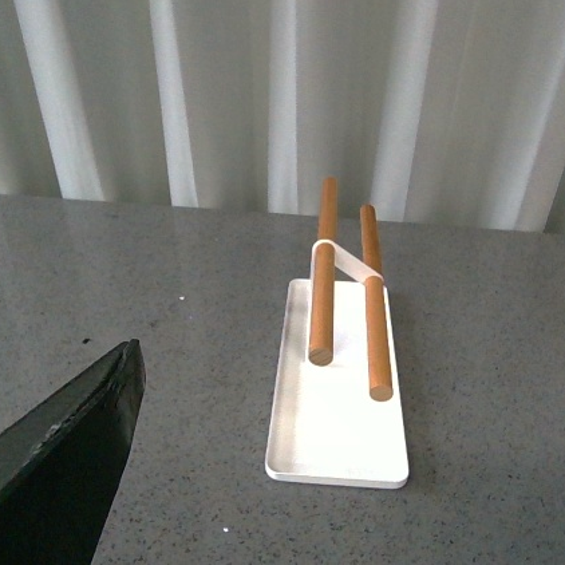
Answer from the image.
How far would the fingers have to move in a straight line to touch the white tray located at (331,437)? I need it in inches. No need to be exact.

About 13in from the white tray located at (331,437).

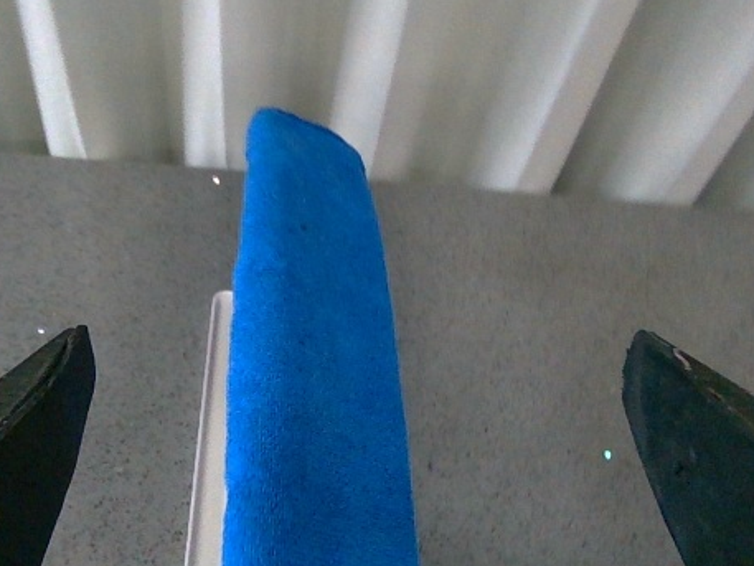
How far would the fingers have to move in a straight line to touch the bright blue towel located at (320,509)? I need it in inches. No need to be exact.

About 8in from the bright blue towel located at (320,509).

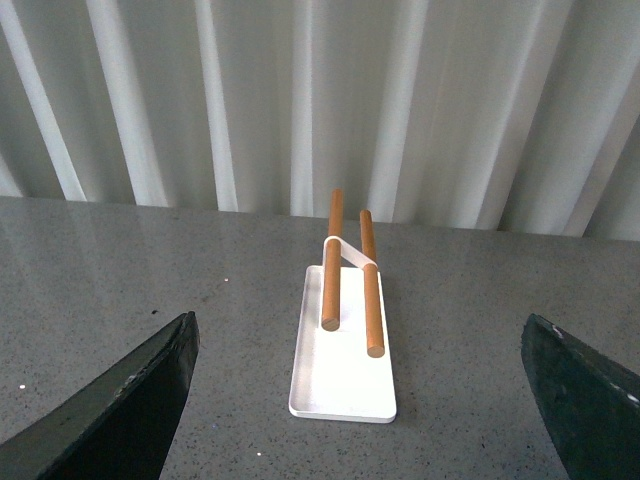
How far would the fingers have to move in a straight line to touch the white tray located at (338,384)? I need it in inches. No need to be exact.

About 13in from the white tray located at (338,384).

